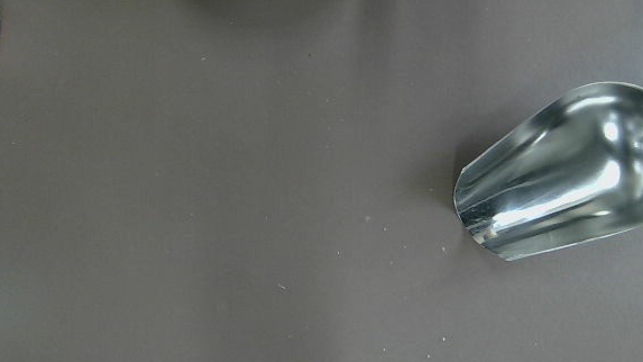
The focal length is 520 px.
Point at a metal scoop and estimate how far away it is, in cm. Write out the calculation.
Position in the image: (596, 164)
Opposite edges: (569, 91), (605, 235)
Apparent size = √((605 - 569)² + (235 - 91)²) = 148 px
Real size ≈ 9.6 cm
Depth = focal length · real size / apparent size = 520 · 9.6 / 148 = 33.7 cm
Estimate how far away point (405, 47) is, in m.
0.378
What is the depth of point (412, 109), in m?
0.376
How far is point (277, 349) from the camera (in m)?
0.368
